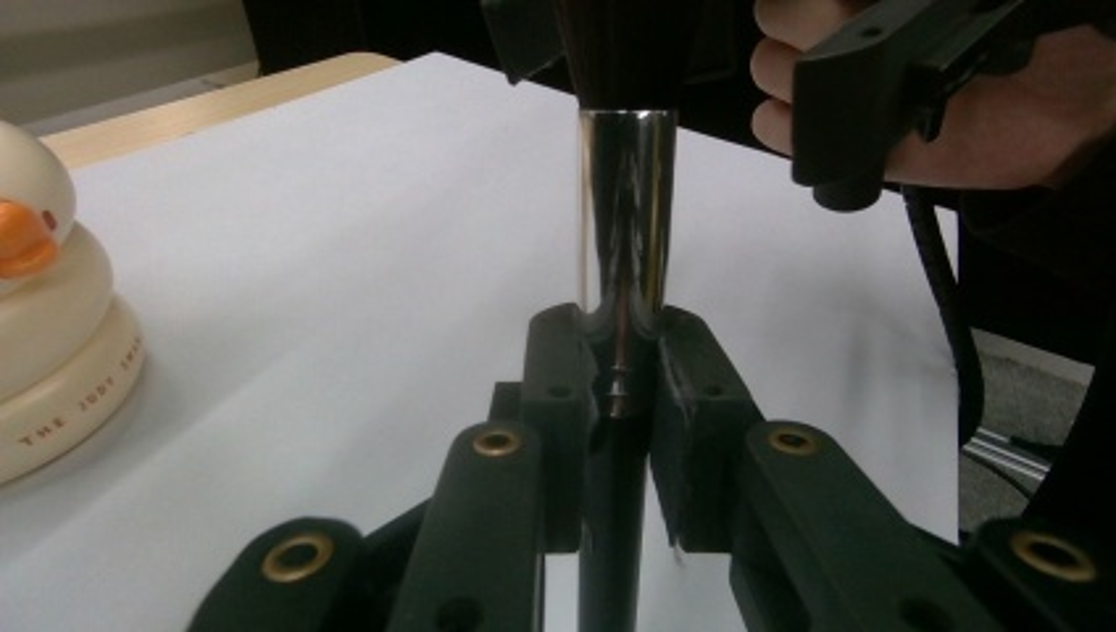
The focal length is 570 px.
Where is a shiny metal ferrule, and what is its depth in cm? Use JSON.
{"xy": [625, 135], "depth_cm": 7.1}
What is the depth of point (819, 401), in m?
0.268
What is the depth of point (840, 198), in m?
0.200
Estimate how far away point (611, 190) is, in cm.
7.2
